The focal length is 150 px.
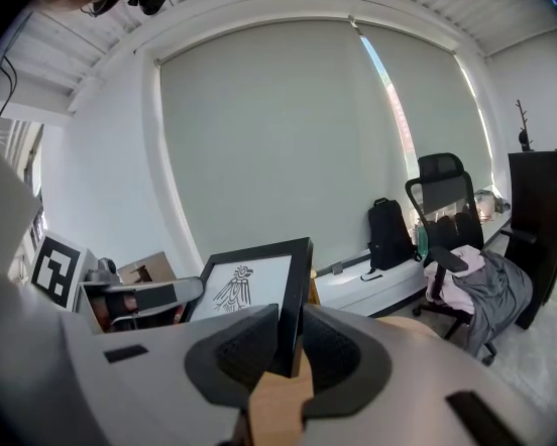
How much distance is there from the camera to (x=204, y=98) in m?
0.910

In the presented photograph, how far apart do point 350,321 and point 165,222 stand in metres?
1.079

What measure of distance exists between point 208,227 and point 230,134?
66.4cm

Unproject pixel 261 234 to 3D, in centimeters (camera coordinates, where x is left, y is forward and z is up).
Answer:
(11.7, 106.0, -8.1)

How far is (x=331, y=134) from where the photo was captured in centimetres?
97.1

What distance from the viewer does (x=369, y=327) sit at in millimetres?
60

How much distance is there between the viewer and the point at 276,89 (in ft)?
2.988

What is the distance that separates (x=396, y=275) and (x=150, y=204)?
1.717 meters

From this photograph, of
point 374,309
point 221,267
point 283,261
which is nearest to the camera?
point 283,261

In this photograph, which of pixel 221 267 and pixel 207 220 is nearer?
pixel 221 267

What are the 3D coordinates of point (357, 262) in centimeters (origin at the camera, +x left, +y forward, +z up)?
(-66.4, 115.9, -33.3)

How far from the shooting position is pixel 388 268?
3.055ft

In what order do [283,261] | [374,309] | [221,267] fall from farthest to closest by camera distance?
[374,309], [221,267], [283,261]

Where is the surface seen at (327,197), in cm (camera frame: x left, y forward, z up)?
(-34.3, 103.7, 18.4)

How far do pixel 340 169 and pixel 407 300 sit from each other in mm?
1197

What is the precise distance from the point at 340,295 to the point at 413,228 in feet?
2.924

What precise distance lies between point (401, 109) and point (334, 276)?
5.024 feet

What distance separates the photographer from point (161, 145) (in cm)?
91.7

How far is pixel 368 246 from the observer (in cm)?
103.3

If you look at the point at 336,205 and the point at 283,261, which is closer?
the point at 283,261

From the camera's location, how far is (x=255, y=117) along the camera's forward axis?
94.5 centimetres

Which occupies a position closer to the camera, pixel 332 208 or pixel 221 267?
pixel 221 267

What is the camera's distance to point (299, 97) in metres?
0.923
